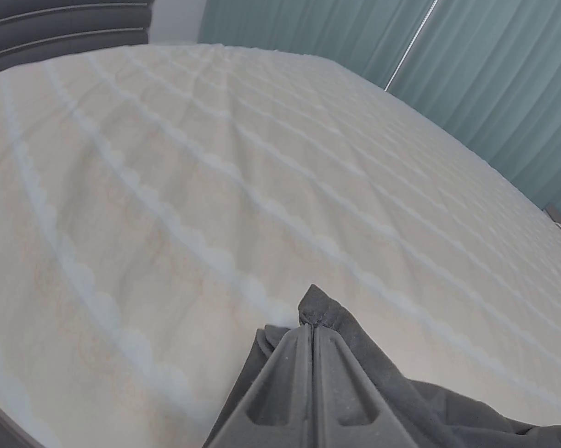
Q: How far does the spot at pixel x=131, y=221 sit from the spot at pixel x=240, y=32 in meters? A rough figure will do.
A: About 1.97 m.
Q: Determine the additional camera distance of the spot at pixel x=240, y=32 over the spot at pixel x=131, y=221. In meters, please. A rough figure will do.
A: About 1.33 m.
Q: distance from camera to the spot at pixel x=181, y=29 in meters? A rough figure will do.
A: About 1.50 m.
